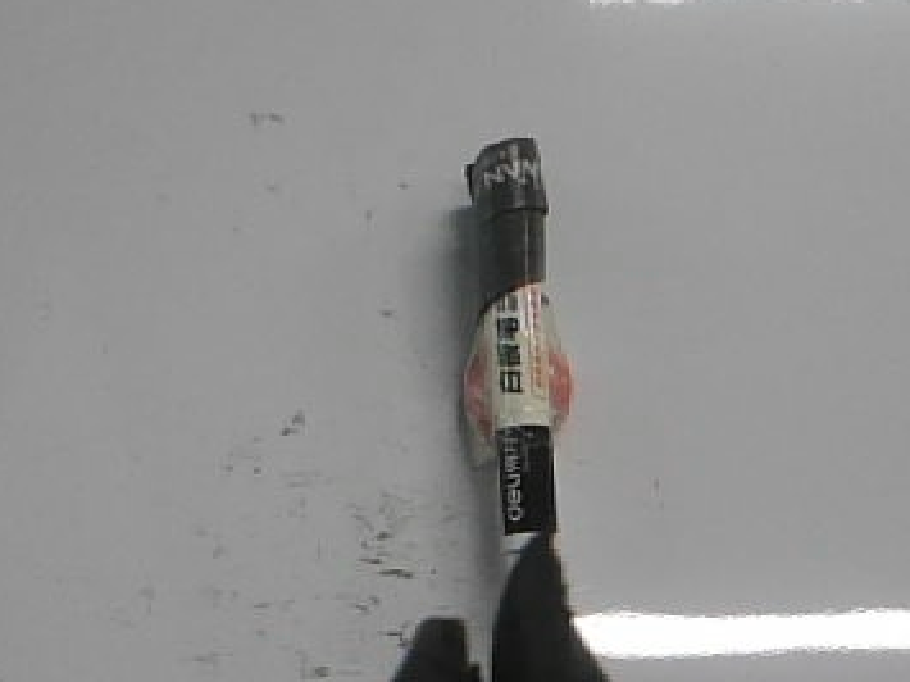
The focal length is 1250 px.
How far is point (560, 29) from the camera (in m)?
0.375
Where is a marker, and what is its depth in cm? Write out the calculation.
Position in the image: (519, 385)
Opposite edges: (472, 346), (560, 346)
Apparent size = 560 - 472 = 88 px
Real size ≈ 2.3 cm
Depth = focal length × real size / apparent size = 1250 × 2.3 / 88 = 32.7 cm
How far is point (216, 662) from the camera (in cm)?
33.2
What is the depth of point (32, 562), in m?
0.336
